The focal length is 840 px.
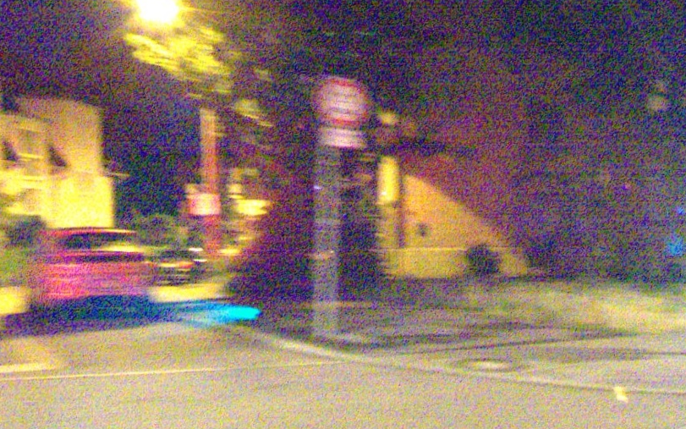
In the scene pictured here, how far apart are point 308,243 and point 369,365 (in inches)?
402

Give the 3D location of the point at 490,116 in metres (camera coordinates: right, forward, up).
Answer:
(4.80, 26.92, 3.07)

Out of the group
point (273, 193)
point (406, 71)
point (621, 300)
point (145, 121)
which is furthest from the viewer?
point (145, 121)

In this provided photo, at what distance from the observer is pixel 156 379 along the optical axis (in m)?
8.13

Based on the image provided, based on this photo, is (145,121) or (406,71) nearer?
(406,71)

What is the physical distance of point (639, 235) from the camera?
25.2 m

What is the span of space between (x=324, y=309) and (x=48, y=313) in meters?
4.79

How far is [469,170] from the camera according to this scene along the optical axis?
27.0 m

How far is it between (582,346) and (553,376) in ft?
7.02

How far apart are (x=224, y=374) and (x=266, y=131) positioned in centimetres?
1440

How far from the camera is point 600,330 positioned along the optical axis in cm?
1148

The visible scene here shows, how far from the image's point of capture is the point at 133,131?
7361cm

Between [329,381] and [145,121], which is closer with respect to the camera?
[329,381]

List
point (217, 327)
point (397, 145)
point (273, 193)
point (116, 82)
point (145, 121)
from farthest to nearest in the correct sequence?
1. point (145, 121)
2. point (116, 82)
3. point (397, 145)
4. point (273, 193)
5. point (217, 327)

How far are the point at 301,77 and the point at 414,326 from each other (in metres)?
13.8

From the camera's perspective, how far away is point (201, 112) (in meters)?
22.6

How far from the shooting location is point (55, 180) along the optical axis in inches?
1806

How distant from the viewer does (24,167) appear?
143ft

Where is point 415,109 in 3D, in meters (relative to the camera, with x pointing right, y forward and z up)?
(2.39, 27.17, 3.26)

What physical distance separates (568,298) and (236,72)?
11430 mm

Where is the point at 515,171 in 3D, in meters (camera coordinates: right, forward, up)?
(5.63, 26.88, 1.36)

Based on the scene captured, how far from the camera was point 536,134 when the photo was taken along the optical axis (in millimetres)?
26866
